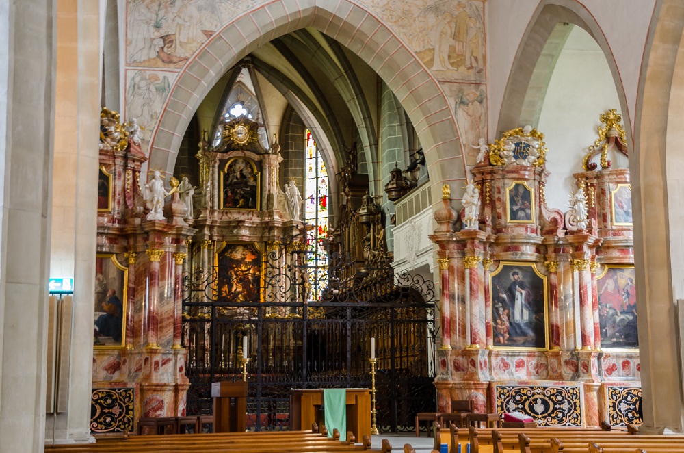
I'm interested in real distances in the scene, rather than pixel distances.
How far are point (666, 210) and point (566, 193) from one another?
462cm

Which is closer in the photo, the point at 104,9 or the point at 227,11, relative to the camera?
the point at 104,9

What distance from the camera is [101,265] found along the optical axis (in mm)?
13844

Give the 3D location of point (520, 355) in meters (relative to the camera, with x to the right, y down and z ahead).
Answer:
(2.83, 2.05, 14.73)

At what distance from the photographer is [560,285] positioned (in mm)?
14891

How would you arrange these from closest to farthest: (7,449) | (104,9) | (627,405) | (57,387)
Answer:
(7,449) < (57,387) < (104,9) < (627,405)

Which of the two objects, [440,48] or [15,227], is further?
[440,48]

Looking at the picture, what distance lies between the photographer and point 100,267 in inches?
545

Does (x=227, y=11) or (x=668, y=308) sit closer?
(x=668, y=308)

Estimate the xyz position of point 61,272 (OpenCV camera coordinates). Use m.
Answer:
(-3.14, 0.51, 10.38)

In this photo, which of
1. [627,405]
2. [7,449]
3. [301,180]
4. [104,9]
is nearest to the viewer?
[7,449]

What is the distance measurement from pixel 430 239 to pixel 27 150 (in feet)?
32.6

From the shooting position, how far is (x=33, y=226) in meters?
5.91

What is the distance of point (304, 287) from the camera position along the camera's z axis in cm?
1543

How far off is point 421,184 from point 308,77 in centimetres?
762

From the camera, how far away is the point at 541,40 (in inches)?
582

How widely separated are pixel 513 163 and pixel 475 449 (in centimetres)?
896

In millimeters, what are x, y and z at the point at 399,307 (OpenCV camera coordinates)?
(956, 1356, 15516)

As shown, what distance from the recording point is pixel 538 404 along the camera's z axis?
14336 mm

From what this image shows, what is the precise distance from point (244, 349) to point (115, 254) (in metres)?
2.60

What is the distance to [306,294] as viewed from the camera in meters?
15.3

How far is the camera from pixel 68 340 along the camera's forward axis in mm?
10203

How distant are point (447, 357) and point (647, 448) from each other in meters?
7.65
